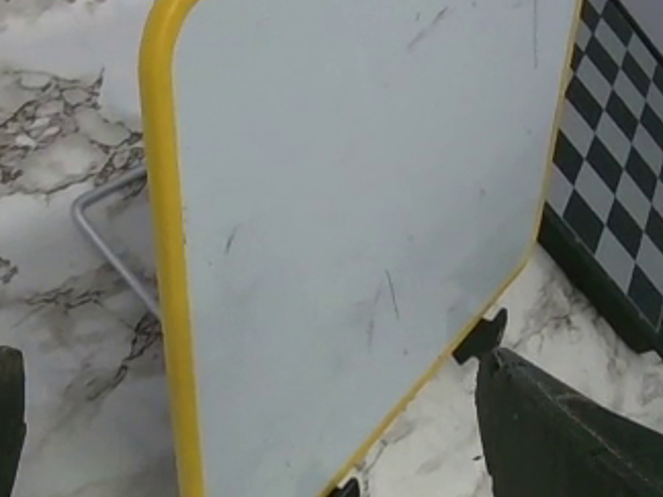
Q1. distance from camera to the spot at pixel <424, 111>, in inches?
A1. 11.3

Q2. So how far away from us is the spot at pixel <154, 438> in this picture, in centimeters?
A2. 30.7

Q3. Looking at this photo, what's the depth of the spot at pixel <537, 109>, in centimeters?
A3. 39.9

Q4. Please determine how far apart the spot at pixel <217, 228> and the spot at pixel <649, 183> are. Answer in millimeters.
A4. 502

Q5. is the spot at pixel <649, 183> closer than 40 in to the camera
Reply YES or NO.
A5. YES.

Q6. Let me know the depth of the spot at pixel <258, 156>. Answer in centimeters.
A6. 20.6

